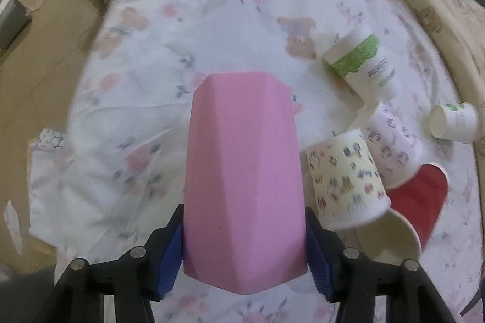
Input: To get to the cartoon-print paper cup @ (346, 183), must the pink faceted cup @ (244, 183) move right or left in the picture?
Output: right
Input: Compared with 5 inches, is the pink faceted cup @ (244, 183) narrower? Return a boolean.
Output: true
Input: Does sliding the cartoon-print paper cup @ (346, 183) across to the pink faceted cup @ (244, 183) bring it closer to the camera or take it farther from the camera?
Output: closer
